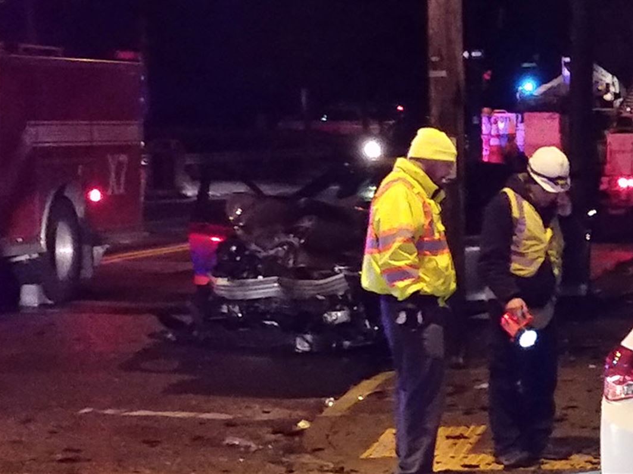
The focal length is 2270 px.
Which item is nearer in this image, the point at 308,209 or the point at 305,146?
the point at 308,209

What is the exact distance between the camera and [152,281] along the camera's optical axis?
25363 millimetres

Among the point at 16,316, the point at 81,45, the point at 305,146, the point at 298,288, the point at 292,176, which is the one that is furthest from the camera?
the point at 305,146

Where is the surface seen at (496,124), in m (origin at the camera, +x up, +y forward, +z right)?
(2.31, 46.64, 3.69)

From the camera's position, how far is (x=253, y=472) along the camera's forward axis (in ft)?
40.2

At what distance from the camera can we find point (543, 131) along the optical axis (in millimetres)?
40182

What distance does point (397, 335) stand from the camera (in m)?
10.8

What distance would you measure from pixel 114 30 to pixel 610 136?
47.5m

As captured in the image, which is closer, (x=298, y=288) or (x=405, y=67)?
(x=298, y=288)

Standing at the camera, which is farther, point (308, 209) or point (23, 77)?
point (23, 77)

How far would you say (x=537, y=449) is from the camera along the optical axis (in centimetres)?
1171

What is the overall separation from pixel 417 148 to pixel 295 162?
152 feet

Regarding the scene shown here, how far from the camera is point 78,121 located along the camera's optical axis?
929 inches

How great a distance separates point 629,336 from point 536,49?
6411 cm

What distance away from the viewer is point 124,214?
1003 inches

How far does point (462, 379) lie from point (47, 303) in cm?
788

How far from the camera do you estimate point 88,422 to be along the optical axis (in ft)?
46.8

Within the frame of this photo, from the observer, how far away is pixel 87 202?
79.5ft

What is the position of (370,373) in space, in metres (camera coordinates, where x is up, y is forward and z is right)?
(-0.99, 16.58, 0.40)

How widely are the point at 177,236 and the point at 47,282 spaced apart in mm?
13803

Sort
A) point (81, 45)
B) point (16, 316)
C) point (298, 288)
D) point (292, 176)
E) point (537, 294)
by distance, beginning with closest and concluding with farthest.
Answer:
1. point (537, 294)
2. point (298, 288)
3. point (16, 316)
4. point (292, 176)
5. point (81, 45)

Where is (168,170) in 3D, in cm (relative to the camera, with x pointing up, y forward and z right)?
(158, 5387, -351)

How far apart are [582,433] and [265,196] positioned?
5270 millimetres
